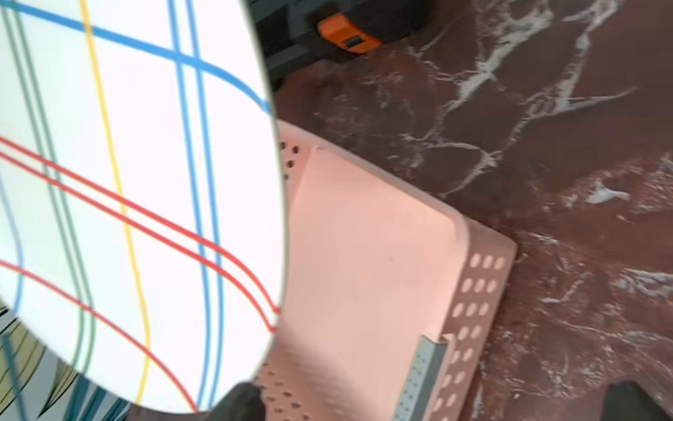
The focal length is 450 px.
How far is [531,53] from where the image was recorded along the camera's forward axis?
27.1 centimetres

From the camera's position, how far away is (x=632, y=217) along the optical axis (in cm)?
21.1

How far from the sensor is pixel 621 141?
0.22 meters

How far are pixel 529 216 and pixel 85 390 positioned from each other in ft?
2.01

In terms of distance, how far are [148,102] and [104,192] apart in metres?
0.04

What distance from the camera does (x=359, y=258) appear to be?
36.3 cm

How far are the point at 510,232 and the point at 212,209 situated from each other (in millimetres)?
193

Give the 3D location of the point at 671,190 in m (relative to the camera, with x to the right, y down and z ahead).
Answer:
(0.167, -0.008, 0.198)

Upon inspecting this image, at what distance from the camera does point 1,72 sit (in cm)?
16.9

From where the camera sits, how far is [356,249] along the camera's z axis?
1.204 ft

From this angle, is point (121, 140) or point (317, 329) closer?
point (121, 140)

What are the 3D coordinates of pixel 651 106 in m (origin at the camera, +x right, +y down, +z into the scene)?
(0.168, -0.051, 0.209)

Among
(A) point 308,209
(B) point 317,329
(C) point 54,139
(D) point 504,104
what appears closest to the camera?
(C) point 54,139

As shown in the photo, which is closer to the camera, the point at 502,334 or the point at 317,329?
the point at 502,334

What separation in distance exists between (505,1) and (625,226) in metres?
0.17

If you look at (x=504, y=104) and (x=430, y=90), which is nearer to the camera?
(x=504, y=104)

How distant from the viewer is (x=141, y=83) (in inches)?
5.11

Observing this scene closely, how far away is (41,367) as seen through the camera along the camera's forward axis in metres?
0.66

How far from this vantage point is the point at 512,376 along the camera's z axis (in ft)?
0.84

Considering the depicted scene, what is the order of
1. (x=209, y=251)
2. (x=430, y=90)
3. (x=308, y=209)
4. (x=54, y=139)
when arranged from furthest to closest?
(x=308, y=209) → (x=430, y=90) → (x=54, y=139) → (x=209, y=251)

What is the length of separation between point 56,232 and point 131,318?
0.04m

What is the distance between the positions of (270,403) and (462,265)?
0.18m

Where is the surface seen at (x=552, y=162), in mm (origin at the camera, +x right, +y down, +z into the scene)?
(130, -26, 250)
